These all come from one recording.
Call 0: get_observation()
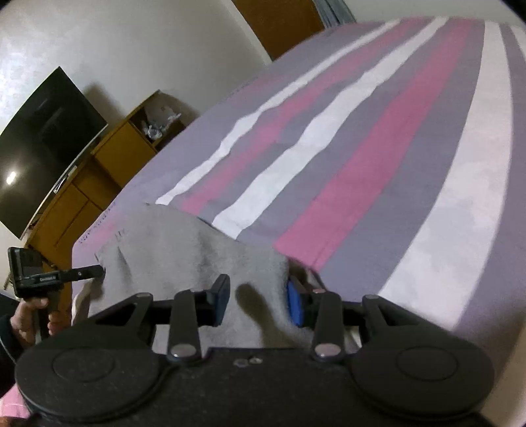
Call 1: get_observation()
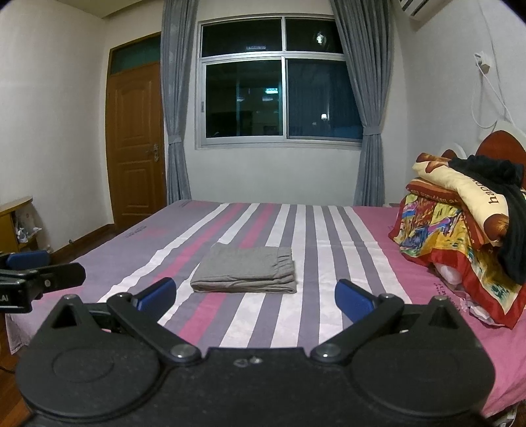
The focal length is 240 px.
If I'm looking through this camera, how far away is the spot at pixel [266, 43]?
Approximately 186.2 cm.
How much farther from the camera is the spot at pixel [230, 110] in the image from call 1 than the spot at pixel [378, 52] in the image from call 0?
170.8 cm.
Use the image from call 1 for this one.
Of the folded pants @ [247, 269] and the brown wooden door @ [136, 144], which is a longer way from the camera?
The brown wooden door.
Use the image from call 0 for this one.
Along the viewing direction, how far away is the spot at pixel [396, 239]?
Approximately 15.8 cm.
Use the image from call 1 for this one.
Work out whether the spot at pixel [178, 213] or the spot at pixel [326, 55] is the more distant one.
The spot at pixel [326, 55].
